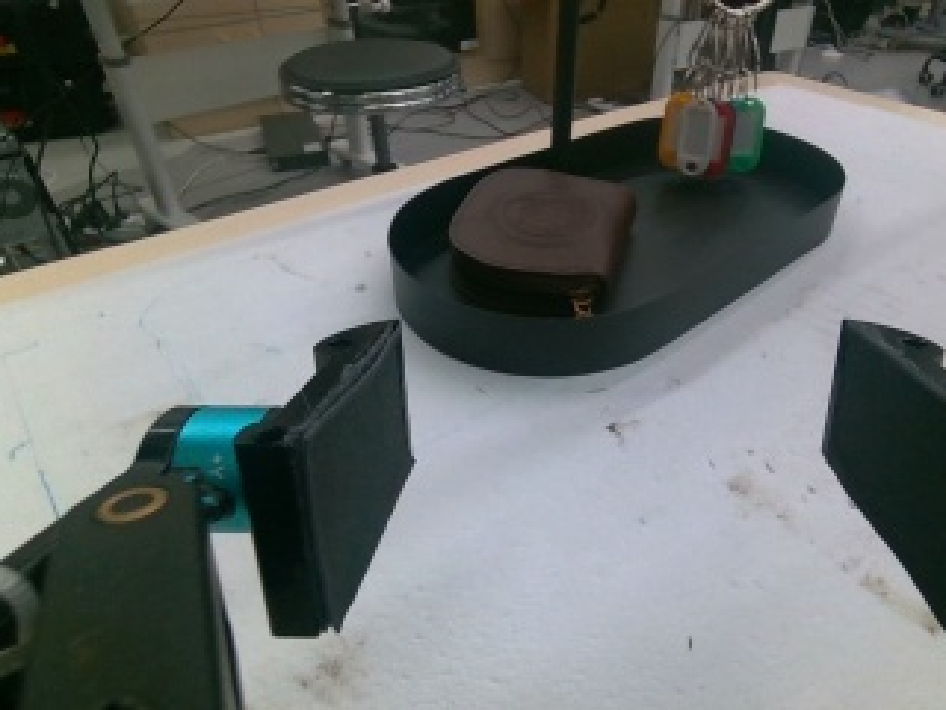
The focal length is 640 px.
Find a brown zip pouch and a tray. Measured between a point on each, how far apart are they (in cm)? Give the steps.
Brown zip pouch: pixel (542, 220), depth ≈ 32.3 cm
Tray: pixel (728, 229), depth ≈ 38.4 cm
Gap in the image plane ≈ 11.0 cm
Depth gap = 38.4 − 32.3 = 6.1 cm
Total distance = √(gap in the image plane² + depth gap²) = √(11.0² + 6.1²) = 12.6 cm
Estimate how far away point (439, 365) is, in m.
0.278
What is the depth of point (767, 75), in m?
0.671
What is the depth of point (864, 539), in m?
0.212
